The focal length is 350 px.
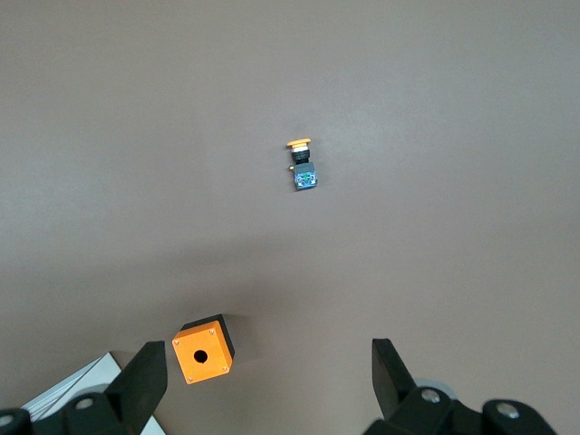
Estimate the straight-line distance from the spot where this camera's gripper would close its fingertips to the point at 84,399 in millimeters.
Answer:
79

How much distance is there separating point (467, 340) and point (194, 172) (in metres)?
0.555

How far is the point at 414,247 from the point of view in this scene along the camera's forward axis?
59.7 centimetres

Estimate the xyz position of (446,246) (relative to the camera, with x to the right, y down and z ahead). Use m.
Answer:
(0.263, 0.046, 0.596)

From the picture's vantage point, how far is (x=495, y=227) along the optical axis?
0.593 metres

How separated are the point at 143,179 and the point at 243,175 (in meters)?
0.167

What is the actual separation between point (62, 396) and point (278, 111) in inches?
20.51

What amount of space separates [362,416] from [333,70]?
0.605 meters

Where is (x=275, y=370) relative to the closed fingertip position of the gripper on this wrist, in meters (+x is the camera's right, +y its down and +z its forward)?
(-0.019, 0.209, 0.457)

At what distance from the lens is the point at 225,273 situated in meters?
0.601

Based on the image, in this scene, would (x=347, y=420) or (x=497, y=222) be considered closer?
(x=497, y=222)

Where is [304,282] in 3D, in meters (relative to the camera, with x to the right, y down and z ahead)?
(0.020, 0.109, 0.603)

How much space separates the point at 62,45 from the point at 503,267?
32.27 inches

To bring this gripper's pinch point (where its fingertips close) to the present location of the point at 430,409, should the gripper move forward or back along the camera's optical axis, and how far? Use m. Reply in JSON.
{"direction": "back", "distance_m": 0.065}

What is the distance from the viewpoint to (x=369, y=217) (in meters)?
0.591

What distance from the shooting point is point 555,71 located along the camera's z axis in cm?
56.5

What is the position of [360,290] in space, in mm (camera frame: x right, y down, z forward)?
(117, 123, 605)

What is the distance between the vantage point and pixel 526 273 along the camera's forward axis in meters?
0.602

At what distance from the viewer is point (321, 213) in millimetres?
590

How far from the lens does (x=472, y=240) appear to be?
1.953 feet

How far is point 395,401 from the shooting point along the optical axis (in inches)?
4.59

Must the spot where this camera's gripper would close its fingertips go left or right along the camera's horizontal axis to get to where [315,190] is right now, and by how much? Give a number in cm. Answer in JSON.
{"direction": "right", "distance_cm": 5.0}

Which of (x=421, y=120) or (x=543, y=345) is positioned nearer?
(x=421, y=120)

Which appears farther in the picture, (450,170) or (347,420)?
(347,420)

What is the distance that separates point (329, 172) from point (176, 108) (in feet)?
0.893
